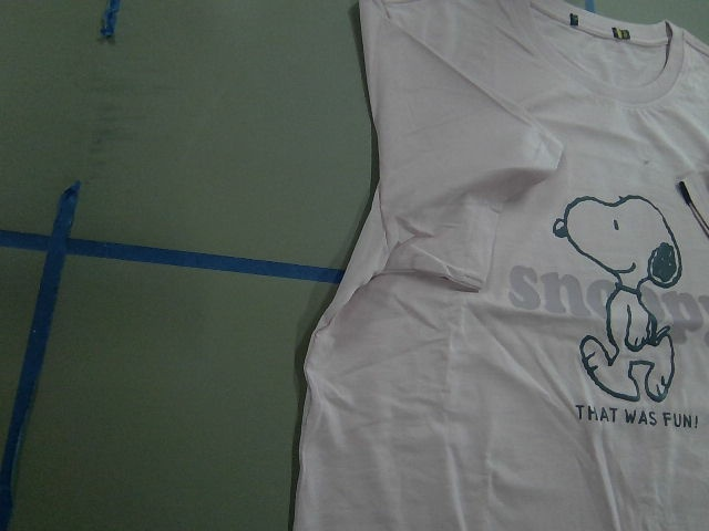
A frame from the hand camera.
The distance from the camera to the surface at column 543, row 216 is 40.5 cm.
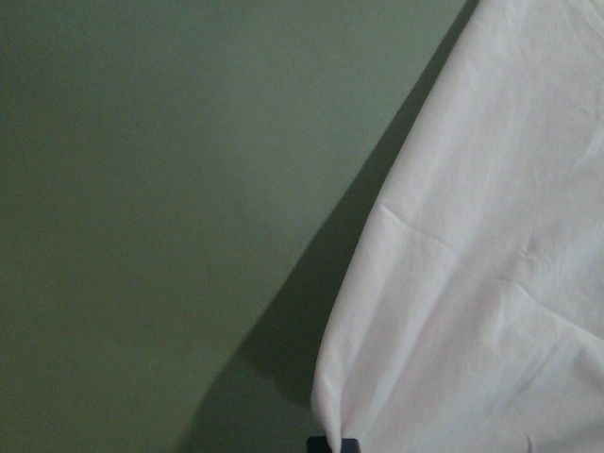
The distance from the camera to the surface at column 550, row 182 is 22.9 cm.
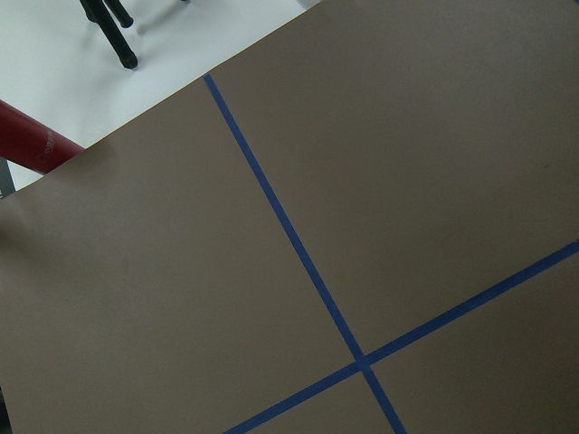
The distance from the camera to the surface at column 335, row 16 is 51.7 cm.
